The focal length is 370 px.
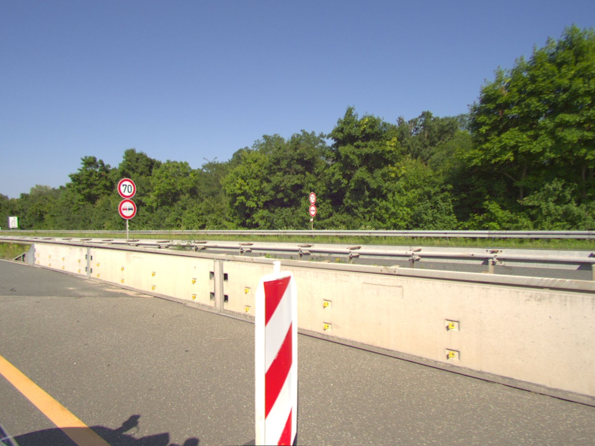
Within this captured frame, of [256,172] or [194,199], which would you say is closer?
[256,172]

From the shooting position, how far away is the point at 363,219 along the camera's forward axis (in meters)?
24.9

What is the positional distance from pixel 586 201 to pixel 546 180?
1825 millimetres

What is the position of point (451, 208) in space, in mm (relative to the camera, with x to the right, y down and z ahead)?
(8767, -793, 22030)

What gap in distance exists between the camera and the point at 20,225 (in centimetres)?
6696

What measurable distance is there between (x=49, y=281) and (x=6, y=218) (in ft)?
262

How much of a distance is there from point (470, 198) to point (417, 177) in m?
3.19

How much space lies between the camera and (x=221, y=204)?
4080 cm

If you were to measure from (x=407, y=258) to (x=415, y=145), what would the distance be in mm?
39444

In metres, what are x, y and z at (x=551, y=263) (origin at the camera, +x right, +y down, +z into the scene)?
(4.11, 0.64, 6.38)

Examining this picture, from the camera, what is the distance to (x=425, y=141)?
47376mm

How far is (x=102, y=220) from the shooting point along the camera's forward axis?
44810 millimetres

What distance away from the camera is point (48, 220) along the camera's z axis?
59182 mm

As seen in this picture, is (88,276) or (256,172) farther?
(256,172)

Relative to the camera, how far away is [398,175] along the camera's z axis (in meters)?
23.5

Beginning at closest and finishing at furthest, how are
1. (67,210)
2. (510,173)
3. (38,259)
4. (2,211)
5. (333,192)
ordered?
(38,259) → (510,173) → (333,192) → (67,210) → (2,211)

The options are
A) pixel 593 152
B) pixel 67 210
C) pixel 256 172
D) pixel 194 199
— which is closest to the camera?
pixel 593 152

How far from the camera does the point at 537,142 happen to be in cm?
2090

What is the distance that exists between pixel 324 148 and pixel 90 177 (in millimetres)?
42002

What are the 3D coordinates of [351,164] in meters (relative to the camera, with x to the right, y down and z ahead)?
(3.44, -3.66, 23.97)

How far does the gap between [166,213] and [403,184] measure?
25.8 metres

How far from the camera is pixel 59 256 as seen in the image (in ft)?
37.8

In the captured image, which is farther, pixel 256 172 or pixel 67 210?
pixel 67 210
